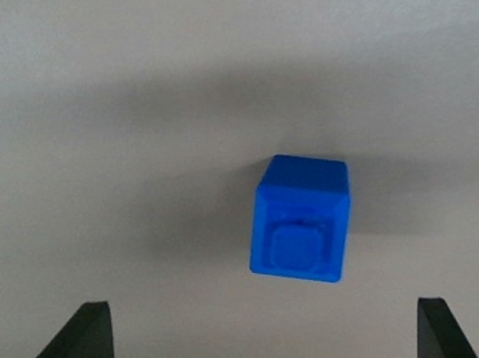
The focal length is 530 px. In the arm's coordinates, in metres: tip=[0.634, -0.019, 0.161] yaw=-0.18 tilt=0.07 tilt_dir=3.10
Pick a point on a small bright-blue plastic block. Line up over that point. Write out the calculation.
Small bright-blue plastic block: at (304, 198)
Going straight down, the gripper lands at: (297, 197)
Error right in the image ≈ 0.003 m
Error up in the image ≈ 0.000 m
Image right, in the arm's axes = (cos(yaw), sin(yaw)) = (cos(-0.18), sin(-0.18)) = (0.984, -0.179)
Image up, in the arm's axes = (-sin(yaw), cos(yaw)) = (0.179, 0.984)
Move = error right * image right + error up * image up = 0.003 * (0.984, -0.179) + 0.000 * (0.179, 0.984) = (0.003, -0.001) m
Goal = tip + move = (0.634, -0.019) + (0.003, -0.001) = (0.637, -0.020) m
Length of the move = sqrt(0.003^2 + (-0.001)^2) = 0.003 m
Lined up before the move (within 0.02 m)? 0.003 < 0.02, so yes
